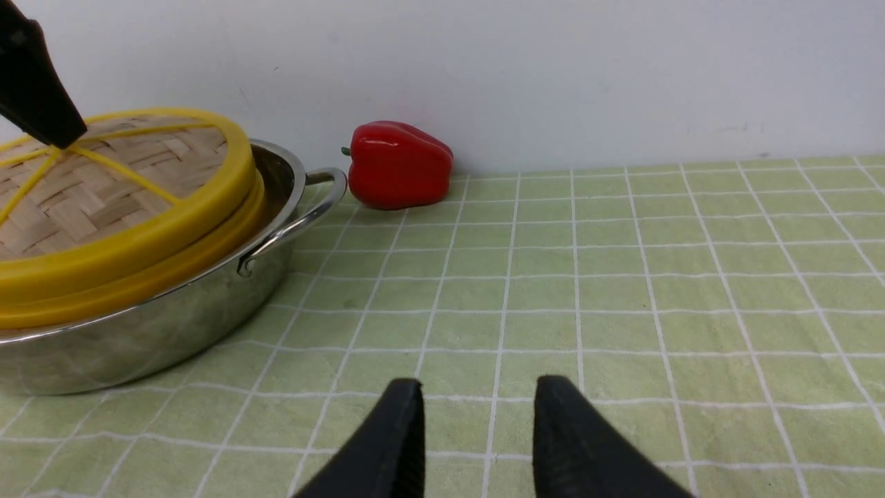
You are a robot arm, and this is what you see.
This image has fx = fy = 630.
Q1. Which is farther away in this picture, the lid or the pepper?
A1. The pepper.

Q2. In this image, is the pepper narrower than 0.1 meters?
A2. Yes.

Q3. Find the depth of the pot. I need it in meters.
A3. Approx. 0.315 meters.

